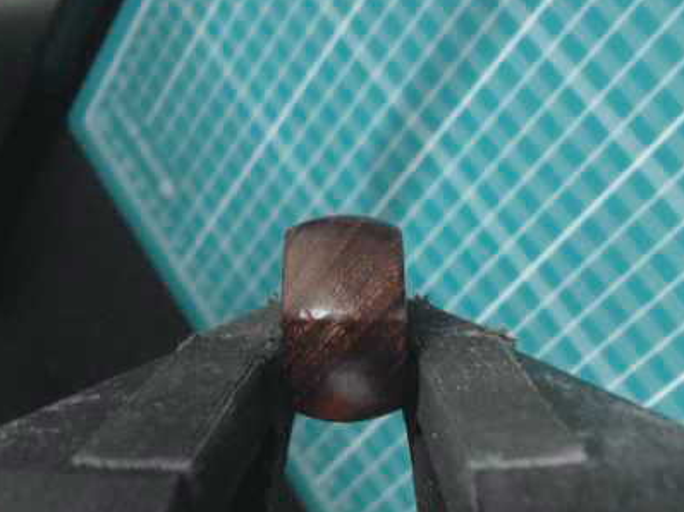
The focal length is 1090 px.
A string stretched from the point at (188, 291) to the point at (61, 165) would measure 4 inches.
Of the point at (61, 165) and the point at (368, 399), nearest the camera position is the point at (368, 399).
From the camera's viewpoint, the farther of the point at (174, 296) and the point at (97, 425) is the point at (174, 296).
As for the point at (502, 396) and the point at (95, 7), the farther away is the point at (95, 7).
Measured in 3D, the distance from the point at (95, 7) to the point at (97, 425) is 14 inches.
